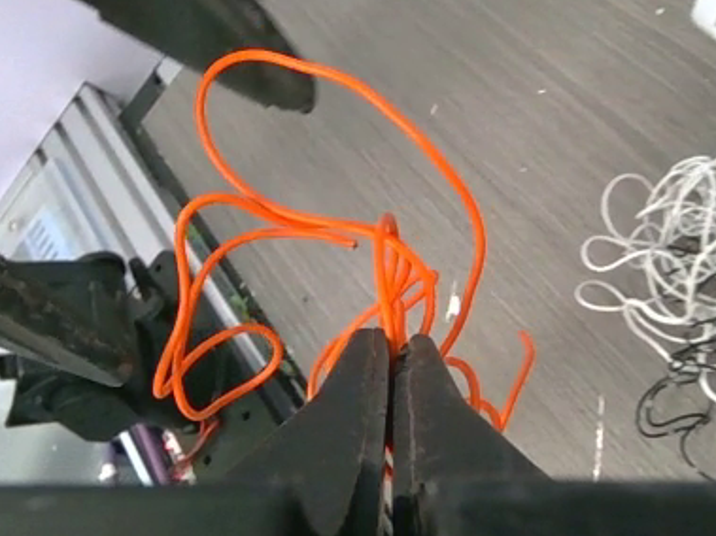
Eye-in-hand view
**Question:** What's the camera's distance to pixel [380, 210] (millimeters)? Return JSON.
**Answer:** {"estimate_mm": 492}

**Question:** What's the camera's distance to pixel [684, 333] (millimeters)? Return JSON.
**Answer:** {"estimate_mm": 370}

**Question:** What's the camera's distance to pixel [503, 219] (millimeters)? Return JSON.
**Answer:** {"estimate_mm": 440}

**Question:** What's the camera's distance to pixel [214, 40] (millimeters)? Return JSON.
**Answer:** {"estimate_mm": 178}

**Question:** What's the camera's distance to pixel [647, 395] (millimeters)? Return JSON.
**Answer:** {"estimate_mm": 372}

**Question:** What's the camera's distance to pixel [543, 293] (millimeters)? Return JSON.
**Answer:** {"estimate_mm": 417}

